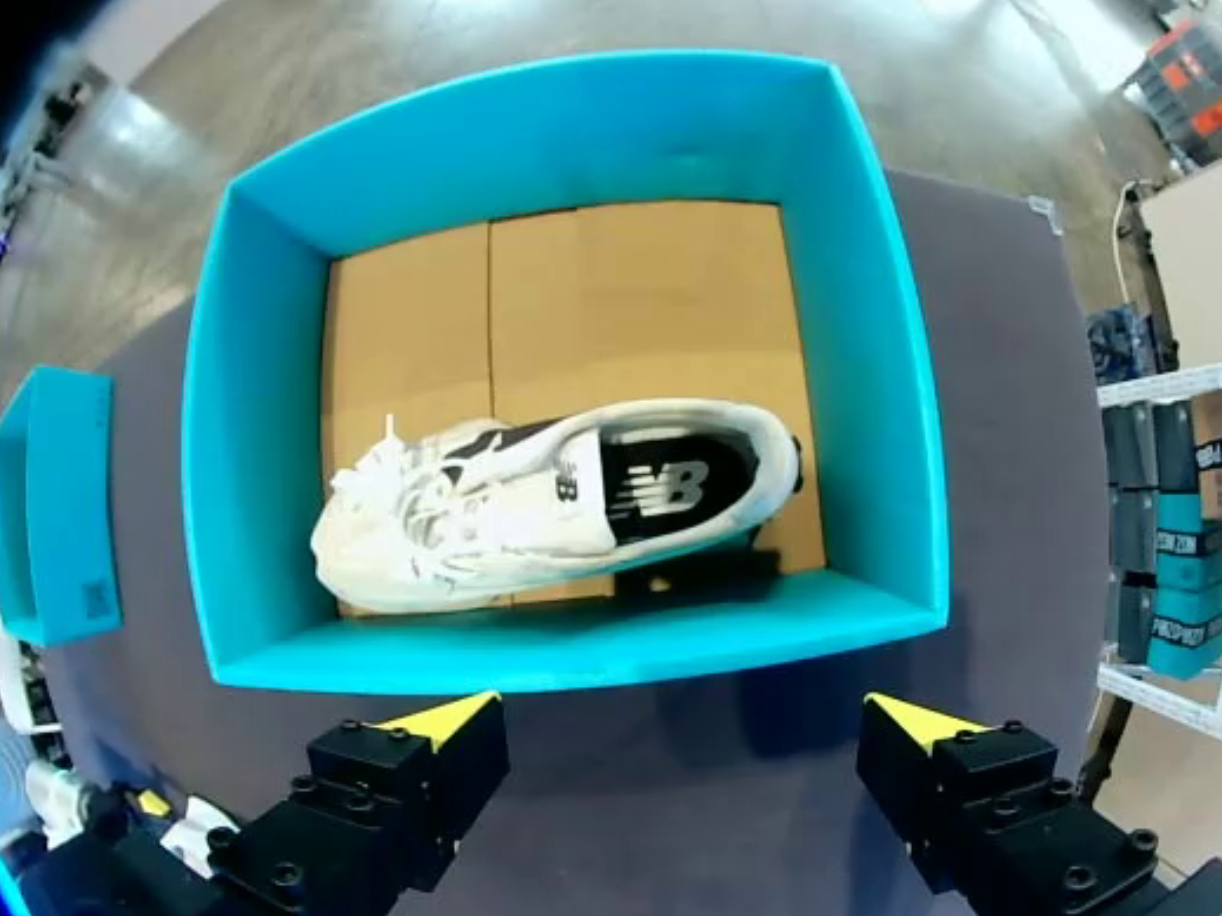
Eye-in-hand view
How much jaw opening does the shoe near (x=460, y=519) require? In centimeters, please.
approximately 7 cm
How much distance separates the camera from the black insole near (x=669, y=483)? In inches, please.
approximately 11 in
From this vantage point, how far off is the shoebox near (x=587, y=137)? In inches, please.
approximately 9 in
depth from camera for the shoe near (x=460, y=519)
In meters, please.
approximately 0.22 m
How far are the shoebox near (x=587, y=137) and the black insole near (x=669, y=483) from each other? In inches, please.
approximately 9 in
